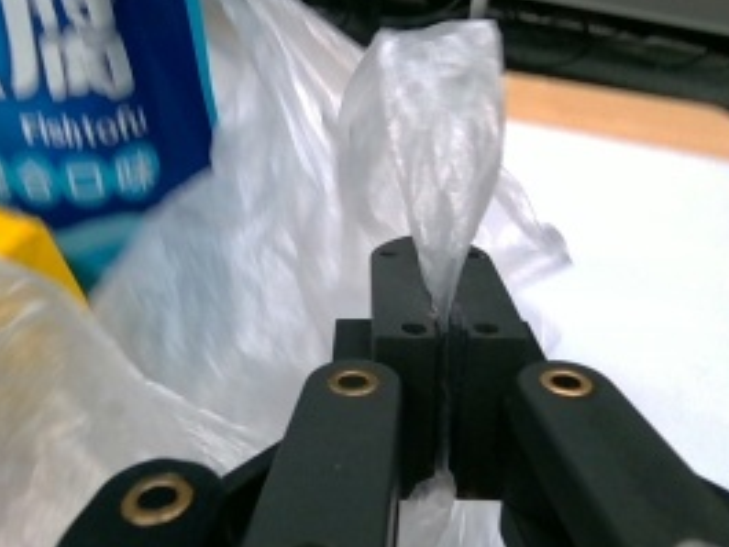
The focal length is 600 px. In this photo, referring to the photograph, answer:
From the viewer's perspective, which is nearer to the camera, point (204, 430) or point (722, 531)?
point (722, 531)

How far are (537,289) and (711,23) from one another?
1462 millimetres

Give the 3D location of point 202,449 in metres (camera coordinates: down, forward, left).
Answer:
(0.053, 0.180, 0.048)

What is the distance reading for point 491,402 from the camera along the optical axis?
80 millimetres

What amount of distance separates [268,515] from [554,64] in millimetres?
1860

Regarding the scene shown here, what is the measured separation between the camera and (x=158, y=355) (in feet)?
0.641

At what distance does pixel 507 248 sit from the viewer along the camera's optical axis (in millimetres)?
292

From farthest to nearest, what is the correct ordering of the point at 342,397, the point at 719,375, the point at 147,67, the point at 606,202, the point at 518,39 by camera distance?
the point at 518,39 > the point at 606,202 > the point at 719,375 > the point at 147,67 > the point at 342,397

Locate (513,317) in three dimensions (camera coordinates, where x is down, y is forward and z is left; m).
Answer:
(0.006, 0.083, -0.021)

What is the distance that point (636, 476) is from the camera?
0.056 meters

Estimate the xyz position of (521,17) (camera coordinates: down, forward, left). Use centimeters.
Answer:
(-82.0, 189.1, -50.2)

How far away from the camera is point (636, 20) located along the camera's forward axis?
4.919ft

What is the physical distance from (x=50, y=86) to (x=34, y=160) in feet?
0.081

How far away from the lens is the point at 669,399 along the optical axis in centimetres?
24.3

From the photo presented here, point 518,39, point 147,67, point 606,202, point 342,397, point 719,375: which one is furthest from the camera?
point 518,39

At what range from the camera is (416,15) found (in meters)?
1.833

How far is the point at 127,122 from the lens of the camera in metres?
0.174

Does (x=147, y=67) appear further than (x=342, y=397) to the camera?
Yes

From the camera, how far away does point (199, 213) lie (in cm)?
19.9

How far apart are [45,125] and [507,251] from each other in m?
0.203

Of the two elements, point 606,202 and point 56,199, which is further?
point 606,202

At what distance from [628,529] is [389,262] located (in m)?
0.060

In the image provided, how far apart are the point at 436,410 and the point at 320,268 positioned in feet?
0.368
